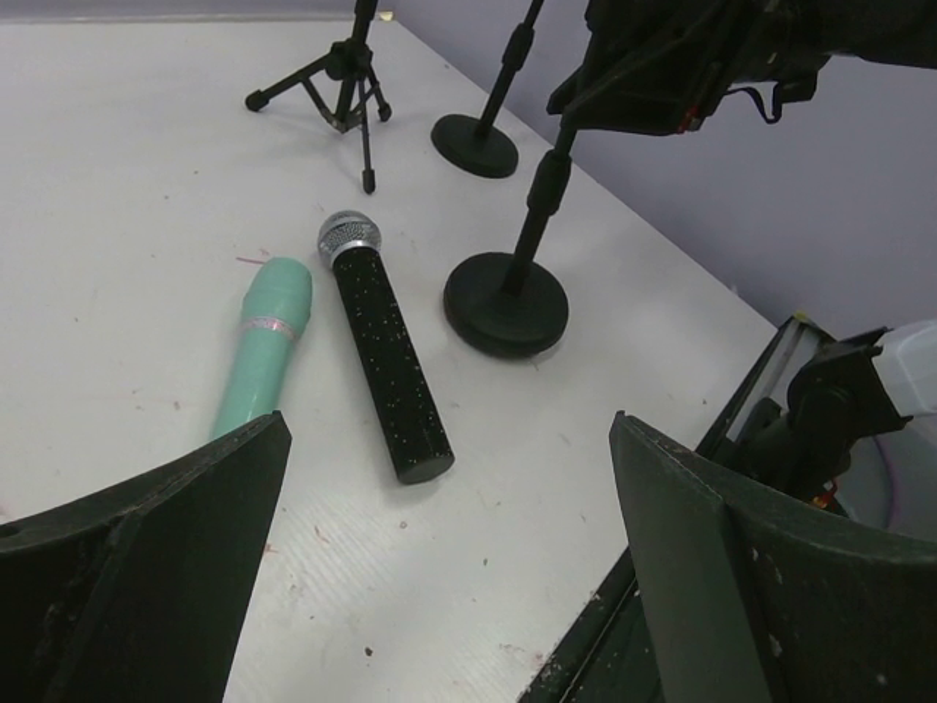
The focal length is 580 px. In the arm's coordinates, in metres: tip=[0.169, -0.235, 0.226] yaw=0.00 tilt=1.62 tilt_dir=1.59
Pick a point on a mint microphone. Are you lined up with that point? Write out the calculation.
Mint microphone: at (265, 353)
Where the gripper would land, going straight down: (311, 657)
Gap right in the picture: about -0.064 m
Gap up in the picture: about 0.159 m
Picture right, in the arm's axes = (cos(yaw), sin(yaw)) = (cos(0.00), sin(0.00)) = (1.000, 0.000)
Picture up, in the arm's axes = (-sin(yaw), cos(yaw)) = (0.000, 1.000)
Move = gap right * picture right + gap up * picture up = -0.064 * (1.000, 0.000) + 0.159 * (0.000, 1.000) = (-0.064, 0.159) m
Goal = tip + move = (0.169, -0.235) + (-0.064, 0.159) = (0.105, -0.076) m
Distance to move = sqrt((-0.064)^2 + 0.159^2) = 0.171 m
Lined up (within 0.02 m)? 0.171 >= 0.02, so no
